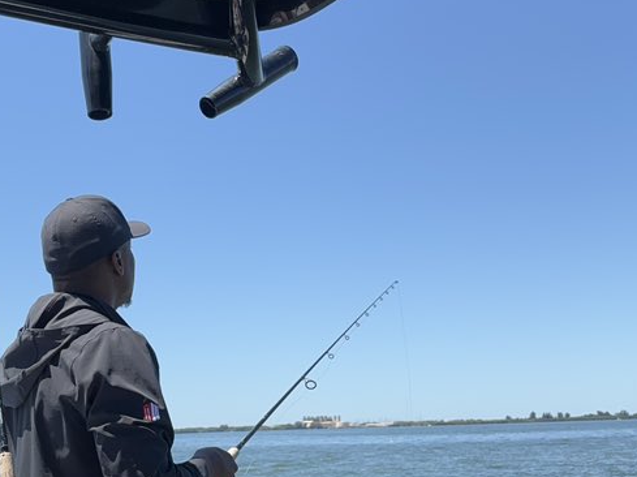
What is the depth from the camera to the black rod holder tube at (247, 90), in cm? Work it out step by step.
Edge pixels: (201, 112), (296, 53)
True size parallel to the image plane ≈ 21.0 cm
Size in pixels = sqrt((296 - 201)^2 + (112 - 53)^2) = 112 px
Focal length ≈ 960 px
Distance from the camera = focal length * true size / size in pixels = 960 * 21.0 / 112 = 180.0 cm
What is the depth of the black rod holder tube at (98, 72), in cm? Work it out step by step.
Edge pixels: (94, 33), (100, 121)
True size parallel to the image plane ≈ 16.9 cm
Size in pixels = sqrt((100 - 94)^2 + (121 - 33)^2) = 88 px
Distance from the camera = focal length * true size / size in pixels = 960 * 16.9 / 88 = 184.4 cm
